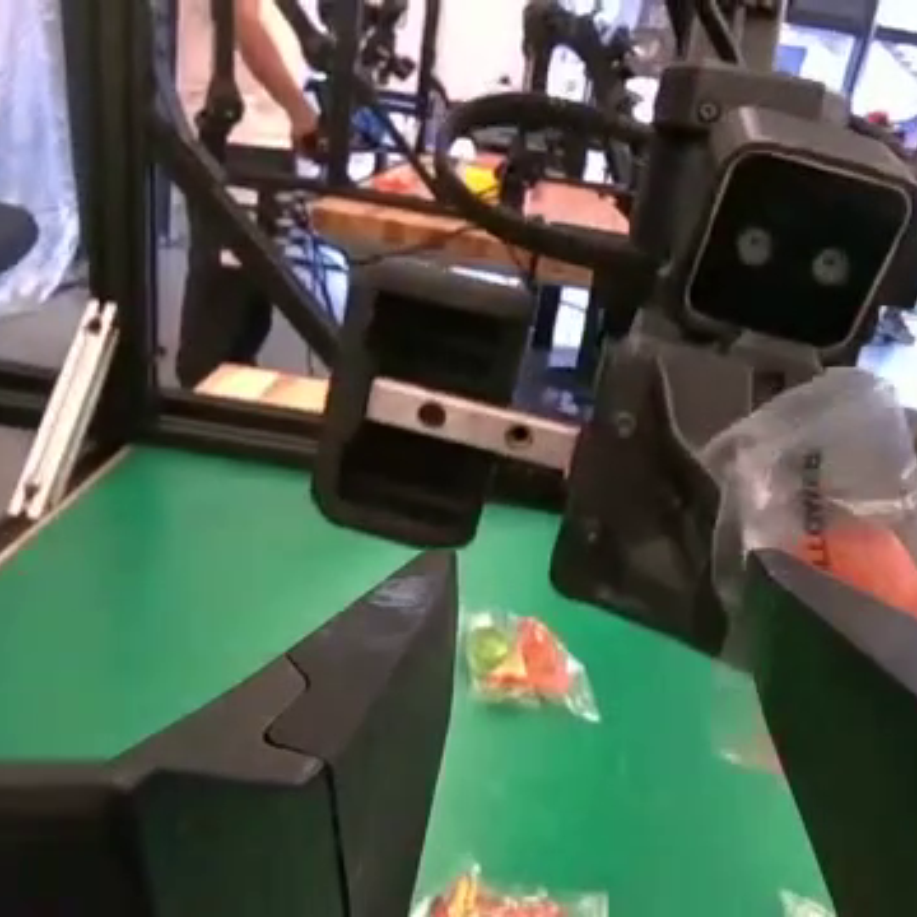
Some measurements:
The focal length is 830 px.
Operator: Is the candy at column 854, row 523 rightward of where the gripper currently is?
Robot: yes
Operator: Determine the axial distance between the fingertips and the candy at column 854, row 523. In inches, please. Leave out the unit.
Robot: 0.5
